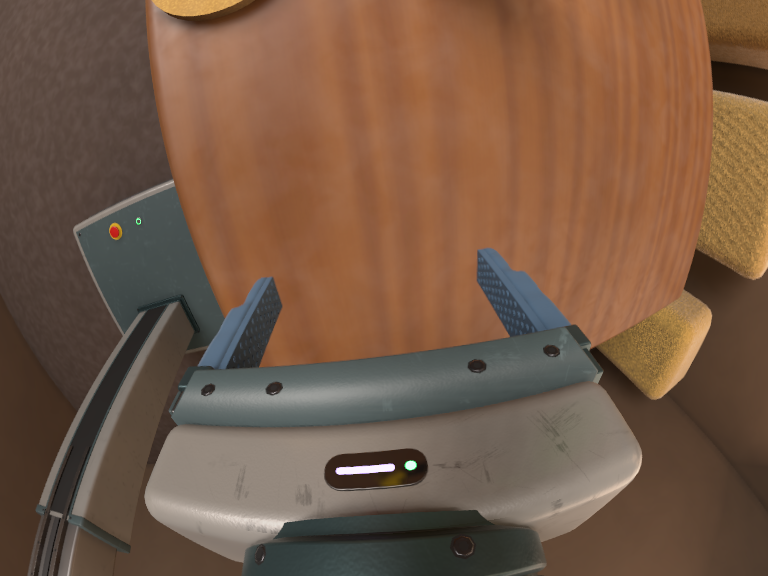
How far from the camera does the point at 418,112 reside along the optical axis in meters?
0.210

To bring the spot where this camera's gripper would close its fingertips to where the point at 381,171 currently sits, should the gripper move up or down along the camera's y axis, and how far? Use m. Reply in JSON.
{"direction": "up", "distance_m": 0.085}

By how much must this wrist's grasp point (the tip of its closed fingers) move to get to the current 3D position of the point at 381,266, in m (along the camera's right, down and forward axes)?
(0.002, -0.013, 0.102)

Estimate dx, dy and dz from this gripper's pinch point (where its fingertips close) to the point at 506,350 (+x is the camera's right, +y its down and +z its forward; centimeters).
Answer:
(3.5, 2.1, -9.1)

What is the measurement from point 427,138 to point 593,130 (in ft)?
0.653

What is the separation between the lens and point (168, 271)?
2.282 feet

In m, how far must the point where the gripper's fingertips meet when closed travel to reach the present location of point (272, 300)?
0.056

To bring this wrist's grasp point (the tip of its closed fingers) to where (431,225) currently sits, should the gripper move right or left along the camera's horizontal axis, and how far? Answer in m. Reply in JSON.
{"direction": "right", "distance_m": 0.045}

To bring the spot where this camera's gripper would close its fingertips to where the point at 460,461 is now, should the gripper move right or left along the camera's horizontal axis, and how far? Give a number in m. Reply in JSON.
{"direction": "right", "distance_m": 0.018}

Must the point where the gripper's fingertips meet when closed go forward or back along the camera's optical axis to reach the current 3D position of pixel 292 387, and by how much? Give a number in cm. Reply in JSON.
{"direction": "back", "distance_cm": 9.3}

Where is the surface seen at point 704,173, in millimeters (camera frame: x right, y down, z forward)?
(612, -218, 322)

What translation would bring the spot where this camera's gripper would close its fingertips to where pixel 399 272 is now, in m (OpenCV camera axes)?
(0.018, -0.009, 0.109)

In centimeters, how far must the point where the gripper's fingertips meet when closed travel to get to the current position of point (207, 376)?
10.4

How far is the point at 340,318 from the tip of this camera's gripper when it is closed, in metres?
0.127

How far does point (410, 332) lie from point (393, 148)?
0.583ft

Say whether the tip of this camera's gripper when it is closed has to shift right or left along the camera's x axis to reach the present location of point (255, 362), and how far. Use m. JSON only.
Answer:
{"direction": "left", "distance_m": 0.052}

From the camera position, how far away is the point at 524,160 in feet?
0.811

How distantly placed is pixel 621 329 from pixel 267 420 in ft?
1.922

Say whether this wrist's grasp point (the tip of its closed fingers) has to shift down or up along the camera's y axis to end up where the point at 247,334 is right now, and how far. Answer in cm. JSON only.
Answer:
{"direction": "down", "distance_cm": 2.5}

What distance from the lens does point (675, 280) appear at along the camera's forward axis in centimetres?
43.0
